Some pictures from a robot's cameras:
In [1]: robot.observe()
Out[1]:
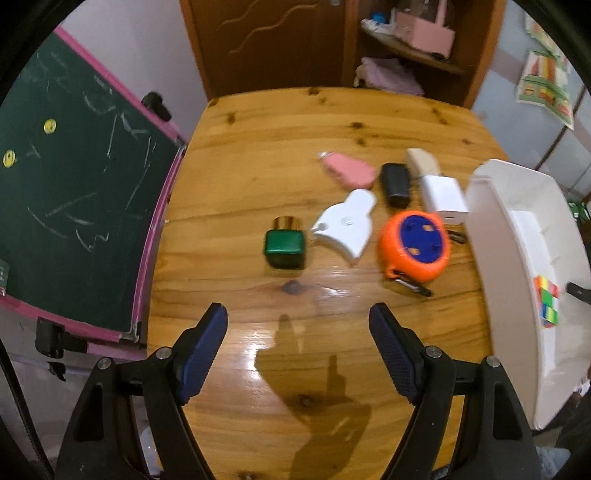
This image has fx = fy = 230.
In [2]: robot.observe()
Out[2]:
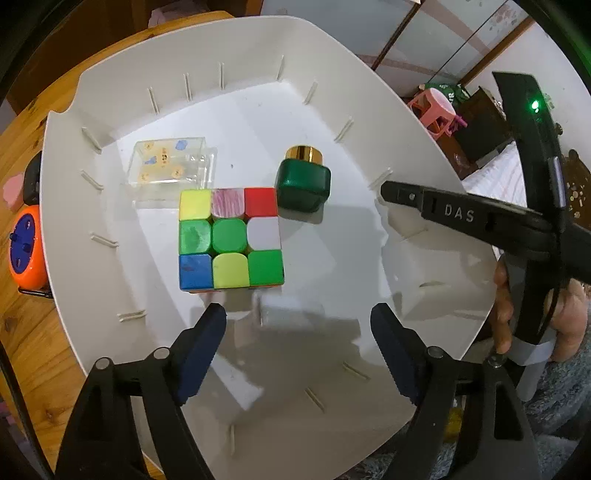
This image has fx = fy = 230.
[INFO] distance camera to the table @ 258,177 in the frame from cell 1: 284 mm
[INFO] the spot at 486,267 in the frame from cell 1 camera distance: 192 mm
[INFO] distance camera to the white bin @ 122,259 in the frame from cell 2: 137 mm
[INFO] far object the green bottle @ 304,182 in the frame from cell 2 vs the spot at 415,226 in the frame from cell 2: The spot at 415,226 in the frame from cell 2
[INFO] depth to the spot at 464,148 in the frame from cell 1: 310 mm
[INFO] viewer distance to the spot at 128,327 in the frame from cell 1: 319 mm
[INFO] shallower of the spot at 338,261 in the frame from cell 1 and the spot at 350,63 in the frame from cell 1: The spot at 338,261 in the frame from cell 1
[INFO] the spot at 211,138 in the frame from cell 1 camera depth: 329 mm
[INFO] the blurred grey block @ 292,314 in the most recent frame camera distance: 165 mm
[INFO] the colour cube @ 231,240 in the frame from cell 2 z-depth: 112 mm
